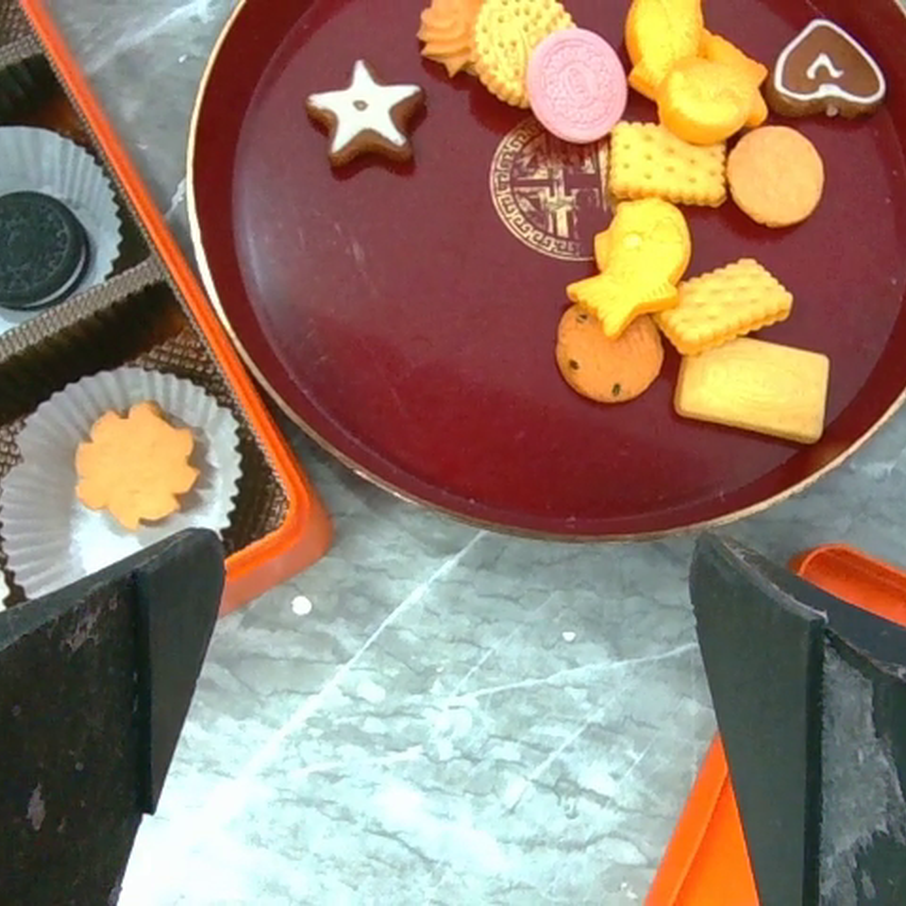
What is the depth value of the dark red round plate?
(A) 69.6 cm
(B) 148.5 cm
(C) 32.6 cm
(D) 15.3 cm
C
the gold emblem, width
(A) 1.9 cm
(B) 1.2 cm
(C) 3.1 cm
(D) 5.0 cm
D
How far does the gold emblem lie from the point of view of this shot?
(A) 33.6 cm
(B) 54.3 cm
A
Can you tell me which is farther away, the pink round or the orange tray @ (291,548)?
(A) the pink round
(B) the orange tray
A
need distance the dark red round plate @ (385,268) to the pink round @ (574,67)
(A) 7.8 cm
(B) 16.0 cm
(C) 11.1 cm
C
